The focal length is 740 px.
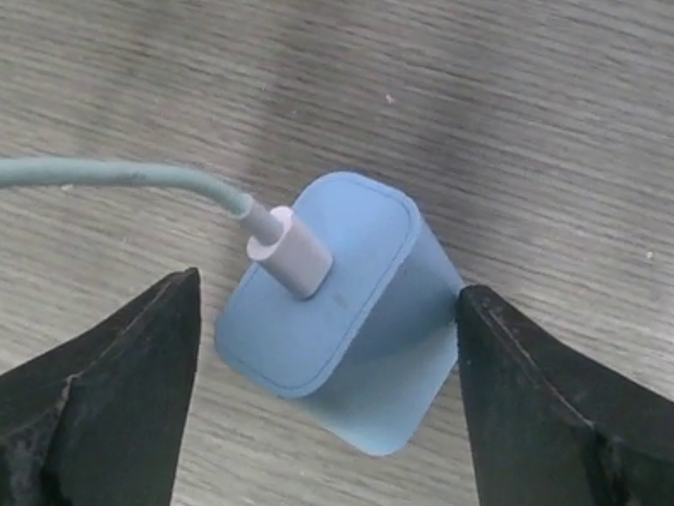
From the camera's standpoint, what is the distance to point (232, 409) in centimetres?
19.1

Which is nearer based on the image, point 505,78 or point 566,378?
point 566,378

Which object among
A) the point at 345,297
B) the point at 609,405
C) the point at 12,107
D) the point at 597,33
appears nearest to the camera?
the point at 609,405

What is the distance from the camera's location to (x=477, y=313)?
12.3 cm

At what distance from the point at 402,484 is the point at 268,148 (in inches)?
3.53

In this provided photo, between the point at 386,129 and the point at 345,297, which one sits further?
the point at 386,129

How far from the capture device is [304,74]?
0.571ft

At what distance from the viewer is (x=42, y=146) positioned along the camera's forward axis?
0.607 feet

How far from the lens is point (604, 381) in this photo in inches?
3.66

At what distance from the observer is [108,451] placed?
3.67 inches

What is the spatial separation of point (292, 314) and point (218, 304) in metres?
0.06

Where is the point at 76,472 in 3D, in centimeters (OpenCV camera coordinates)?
(-2.8, 2.4, 8.2)

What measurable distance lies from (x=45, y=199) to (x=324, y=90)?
0.251 ft

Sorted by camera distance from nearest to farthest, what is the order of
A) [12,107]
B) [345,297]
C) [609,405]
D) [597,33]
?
[609,405], [345,297], [597,33], [12,107]

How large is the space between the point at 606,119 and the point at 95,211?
12.5cm

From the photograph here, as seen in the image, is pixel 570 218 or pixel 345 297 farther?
pixel 570 218

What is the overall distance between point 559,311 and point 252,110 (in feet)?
0.29

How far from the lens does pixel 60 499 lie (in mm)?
78

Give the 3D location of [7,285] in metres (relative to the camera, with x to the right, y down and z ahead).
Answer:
(-0.085, 0.008, 0.193)

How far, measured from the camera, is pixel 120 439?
0.323 ft

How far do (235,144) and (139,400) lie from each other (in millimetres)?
87

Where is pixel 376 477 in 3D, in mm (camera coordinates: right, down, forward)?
(10, 56, 189)

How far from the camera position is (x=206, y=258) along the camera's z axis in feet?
0.61
